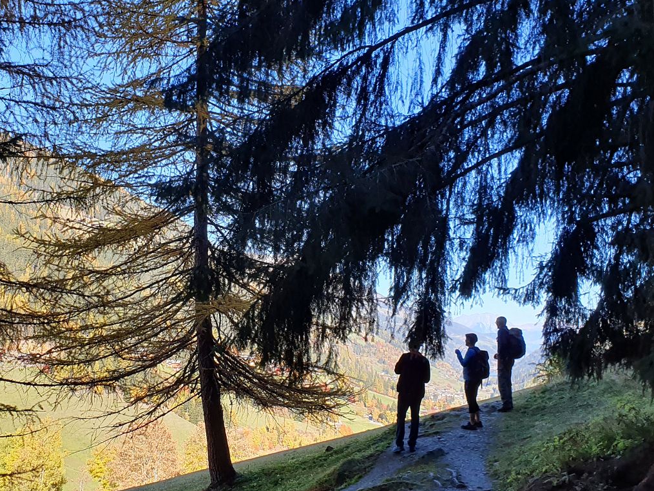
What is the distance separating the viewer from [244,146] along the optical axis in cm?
480

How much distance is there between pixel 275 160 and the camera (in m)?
4.74

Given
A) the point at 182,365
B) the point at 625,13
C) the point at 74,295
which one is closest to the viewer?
the point at 625,13

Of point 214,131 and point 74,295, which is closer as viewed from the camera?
point 214,131

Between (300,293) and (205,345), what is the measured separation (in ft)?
25.6

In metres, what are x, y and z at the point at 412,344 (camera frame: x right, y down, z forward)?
(0.74, 0.87, 5.61)

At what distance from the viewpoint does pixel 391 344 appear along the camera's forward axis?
715cm

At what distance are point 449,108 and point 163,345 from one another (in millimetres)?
8394

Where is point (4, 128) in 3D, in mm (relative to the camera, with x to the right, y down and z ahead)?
(-4555, -1653, 8271)

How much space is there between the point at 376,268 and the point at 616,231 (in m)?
2.05

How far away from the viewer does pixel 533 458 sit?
7.18 meters

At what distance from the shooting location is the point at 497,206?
5.08 meters

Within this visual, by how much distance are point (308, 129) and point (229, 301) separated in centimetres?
568

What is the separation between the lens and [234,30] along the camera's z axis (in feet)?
15.0

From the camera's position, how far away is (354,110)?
492cm

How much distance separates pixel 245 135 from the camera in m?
4.96

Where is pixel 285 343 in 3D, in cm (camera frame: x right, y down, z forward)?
(-32, 73, 463)

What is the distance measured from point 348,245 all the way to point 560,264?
247cm

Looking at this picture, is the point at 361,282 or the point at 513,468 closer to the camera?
the point at 361,282

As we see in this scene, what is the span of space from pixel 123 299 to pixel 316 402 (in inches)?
162

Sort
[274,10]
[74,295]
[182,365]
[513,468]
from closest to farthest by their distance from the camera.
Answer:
[274,10] < [513,468] < [74,295] < [182,365]

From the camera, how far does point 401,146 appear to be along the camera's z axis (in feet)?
14.4
